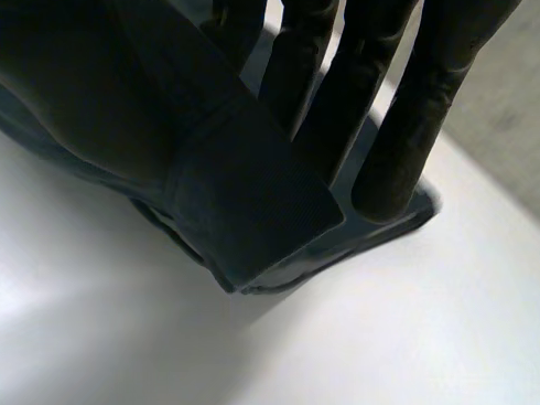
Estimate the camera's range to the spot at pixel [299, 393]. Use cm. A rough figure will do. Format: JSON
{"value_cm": 24}
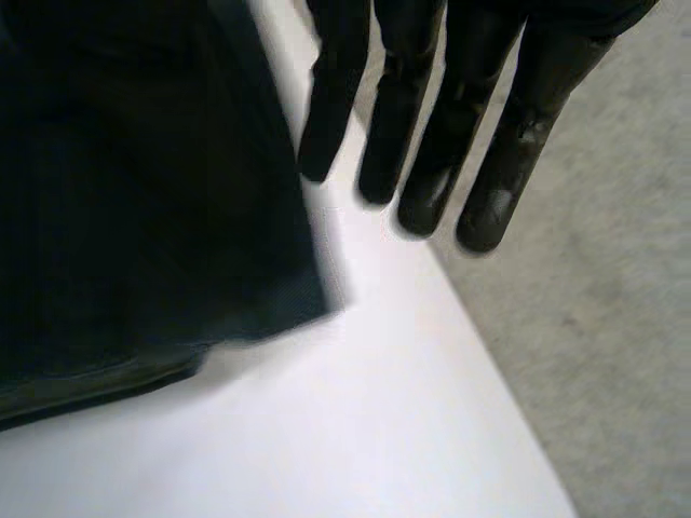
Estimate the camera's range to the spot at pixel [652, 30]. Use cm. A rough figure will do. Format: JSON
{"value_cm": 45}
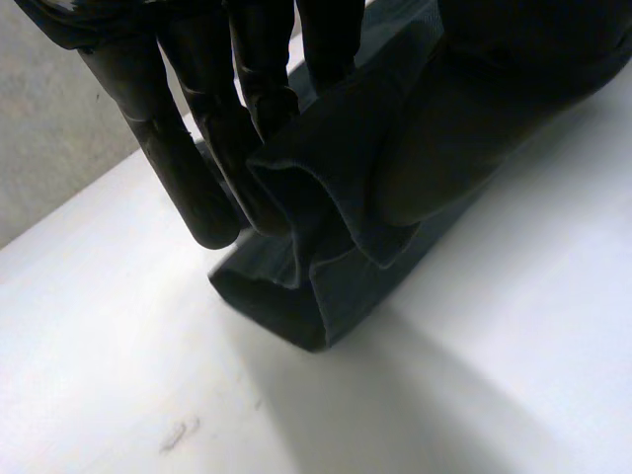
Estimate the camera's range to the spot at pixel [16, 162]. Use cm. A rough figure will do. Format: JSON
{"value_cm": 59}
